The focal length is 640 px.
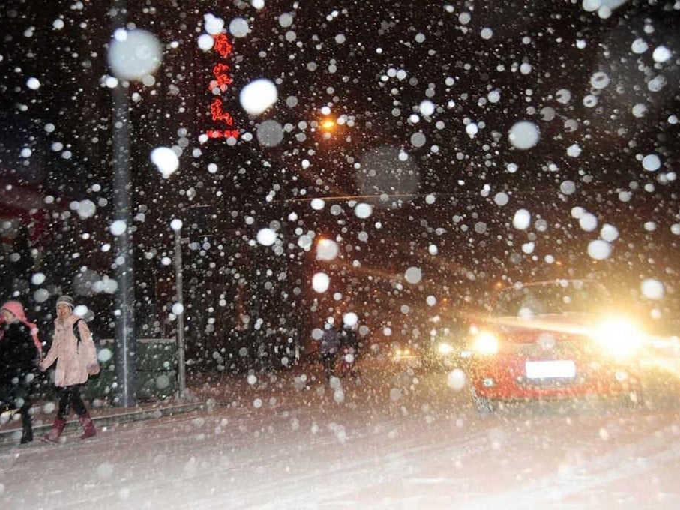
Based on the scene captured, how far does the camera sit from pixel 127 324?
997cm

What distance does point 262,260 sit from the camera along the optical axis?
25.7 m

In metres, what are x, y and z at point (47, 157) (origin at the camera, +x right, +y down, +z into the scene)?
(-6.90, -2.29, 15.03)

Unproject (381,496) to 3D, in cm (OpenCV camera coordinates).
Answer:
(25, 146, 388)

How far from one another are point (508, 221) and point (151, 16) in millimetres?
30784

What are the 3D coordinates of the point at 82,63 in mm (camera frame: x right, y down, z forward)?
(-6176, -4586, 15256)

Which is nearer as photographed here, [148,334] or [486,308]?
[486,308]

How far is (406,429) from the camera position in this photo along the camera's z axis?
6.55 metres

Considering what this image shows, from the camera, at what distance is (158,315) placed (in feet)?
66.9

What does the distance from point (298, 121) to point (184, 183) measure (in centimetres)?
672

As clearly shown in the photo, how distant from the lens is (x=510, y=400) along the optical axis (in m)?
6.70

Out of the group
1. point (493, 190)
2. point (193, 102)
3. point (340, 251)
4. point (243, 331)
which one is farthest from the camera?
point (340, 251)

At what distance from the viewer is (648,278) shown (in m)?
42.7

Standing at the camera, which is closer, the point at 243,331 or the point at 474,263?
the point at 243,331

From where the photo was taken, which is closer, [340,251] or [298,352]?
[298,352]

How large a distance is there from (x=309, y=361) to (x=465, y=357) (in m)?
16.7

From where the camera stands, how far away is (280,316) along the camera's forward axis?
84.3ft

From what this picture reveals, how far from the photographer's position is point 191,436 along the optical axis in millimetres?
6878

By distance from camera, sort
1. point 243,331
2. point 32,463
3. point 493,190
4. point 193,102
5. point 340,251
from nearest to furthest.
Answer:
point 32,463, point 193,102, point 493,190, point 243,331, point 340,251

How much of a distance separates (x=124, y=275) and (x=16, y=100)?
669cm

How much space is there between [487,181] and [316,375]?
8.99 m

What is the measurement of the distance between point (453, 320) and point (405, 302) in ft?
101

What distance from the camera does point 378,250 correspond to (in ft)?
133
